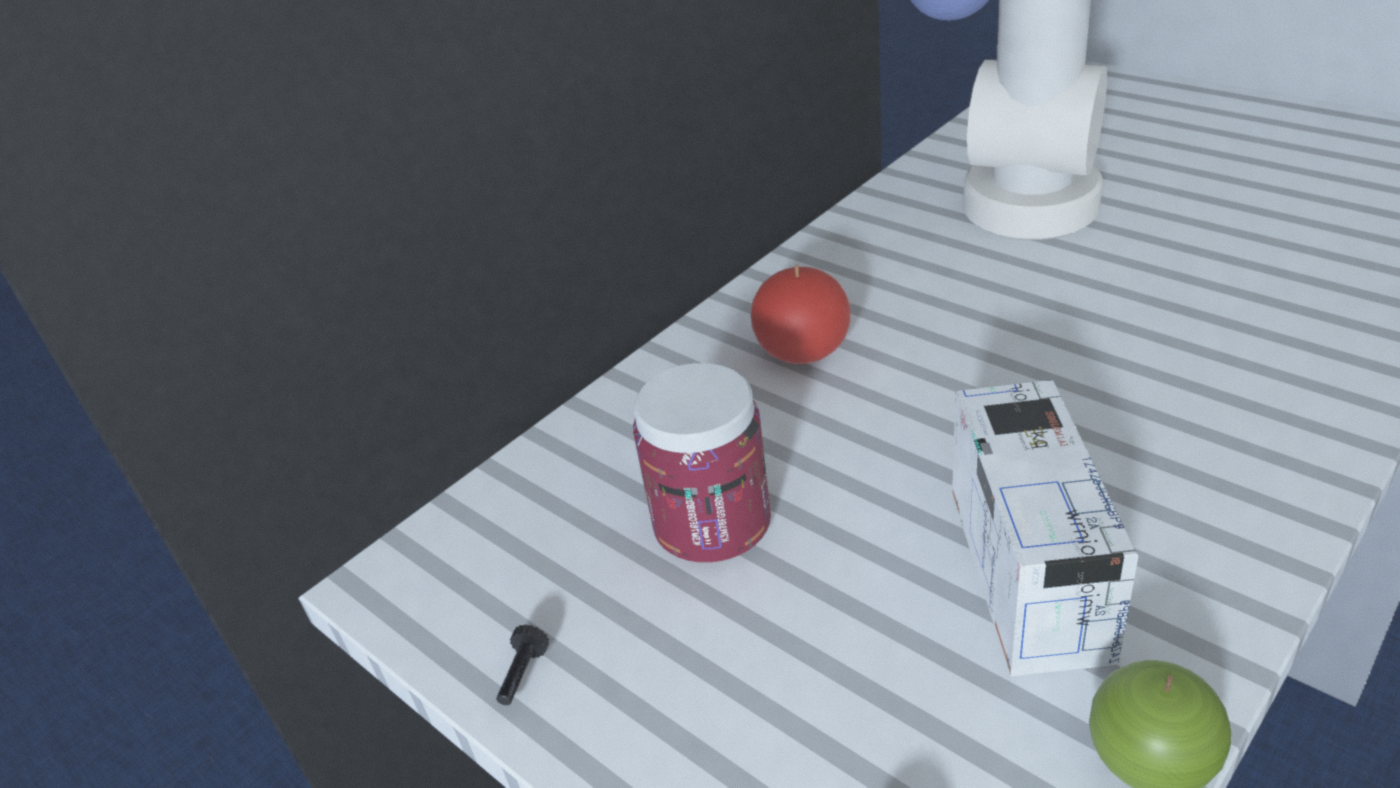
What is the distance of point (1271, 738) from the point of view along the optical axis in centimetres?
152.9

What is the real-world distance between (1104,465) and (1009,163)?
13.62 inches

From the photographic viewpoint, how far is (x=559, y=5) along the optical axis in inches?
42.21

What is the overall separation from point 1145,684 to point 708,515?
27.6 cm

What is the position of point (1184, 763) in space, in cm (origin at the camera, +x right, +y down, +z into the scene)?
(23.7, 18.1, 53.3)

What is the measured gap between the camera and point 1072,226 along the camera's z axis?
39.25 inches

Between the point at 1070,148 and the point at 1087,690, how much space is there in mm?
513

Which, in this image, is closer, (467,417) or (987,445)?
(987,445)

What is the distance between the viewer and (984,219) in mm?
1018

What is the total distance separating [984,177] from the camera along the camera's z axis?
1.038 meters

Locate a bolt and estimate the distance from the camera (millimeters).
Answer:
[525,649], 676 millimeters

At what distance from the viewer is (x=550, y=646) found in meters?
0.696

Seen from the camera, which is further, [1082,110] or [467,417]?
[467,417]

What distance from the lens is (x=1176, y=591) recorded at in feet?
2.203

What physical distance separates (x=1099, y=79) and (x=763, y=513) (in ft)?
1.659

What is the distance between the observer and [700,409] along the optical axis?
2.245 feet

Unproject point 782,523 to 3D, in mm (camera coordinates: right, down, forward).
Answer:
(57, 90, 758)

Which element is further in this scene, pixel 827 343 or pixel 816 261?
pixel 816 261
